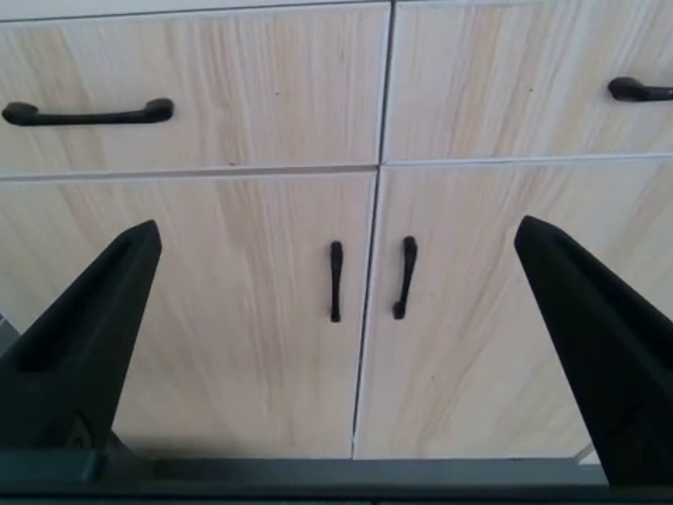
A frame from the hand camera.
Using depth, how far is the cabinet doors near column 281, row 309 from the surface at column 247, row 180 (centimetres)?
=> ~23.9 centimetres.
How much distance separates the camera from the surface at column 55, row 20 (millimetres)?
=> ~294 millimetres.
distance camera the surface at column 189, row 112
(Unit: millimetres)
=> ~359 millimetres.
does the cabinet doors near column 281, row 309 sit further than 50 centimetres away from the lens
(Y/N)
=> Y.
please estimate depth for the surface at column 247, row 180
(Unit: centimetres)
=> ~42.2 centimetres.
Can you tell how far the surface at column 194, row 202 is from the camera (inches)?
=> ~17.4 inches.
